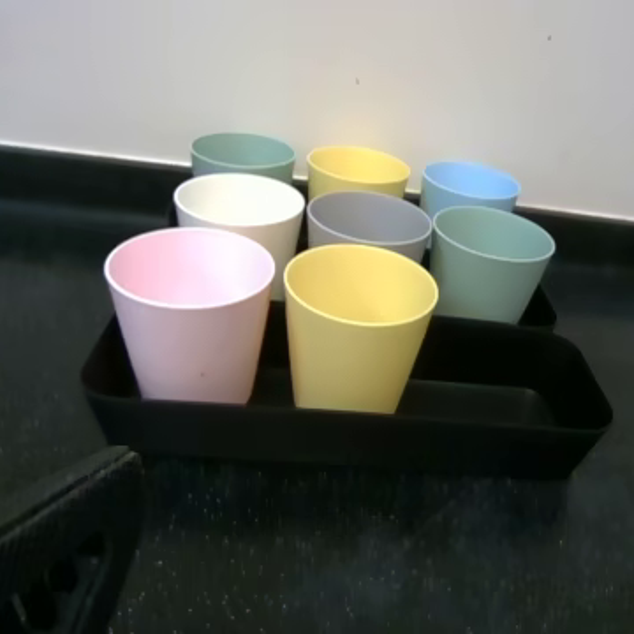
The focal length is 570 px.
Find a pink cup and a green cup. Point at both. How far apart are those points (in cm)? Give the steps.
Pink cup: pixel (189, 275), depth: about 29.4 cm
Green cup: pixel (243, 152), depth: about 43.2 cm
Difference across the image: about 10.4 cm
Depth difference = 43.2 - 29.4 = 13.8 cm
Straight-line distance = sqrt(difference across the image^2 + depth difference^2) = sqrt(10.4^2 + 13.8^2) = 17.3 cm
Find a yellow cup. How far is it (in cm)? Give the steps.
Position in the image: (360, 291)
Opposite edges: (352, 409), (363, 245)
Size in pixels = sqrt((363 - 352)^2 + (409 - 245)^2) = 164 px
Physical size: about 8.4 cm
Depth = focal length * physical size / size in pixels = 570 * 8.4 / 164 = 29.2 cm
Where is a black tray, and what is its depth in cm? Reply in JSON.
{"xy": [455, 432], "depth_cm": 27.1}
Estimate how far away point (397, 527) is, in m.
0.26
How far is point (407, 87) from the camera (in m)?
0.45
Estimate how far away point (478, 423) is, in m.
0.27
